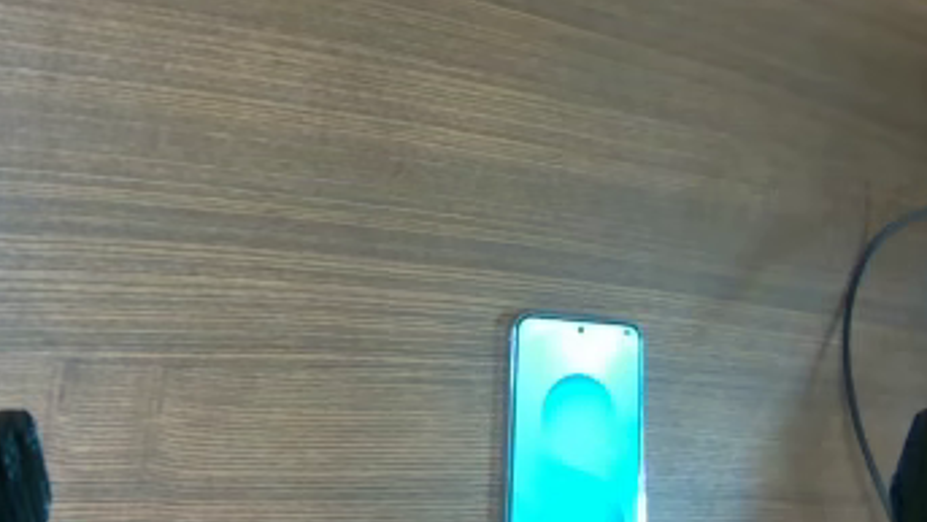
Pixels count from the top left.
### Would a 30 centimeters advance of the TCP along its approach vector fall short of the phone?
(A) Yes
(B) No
B

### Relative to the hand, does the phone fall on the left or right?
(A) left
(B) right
B

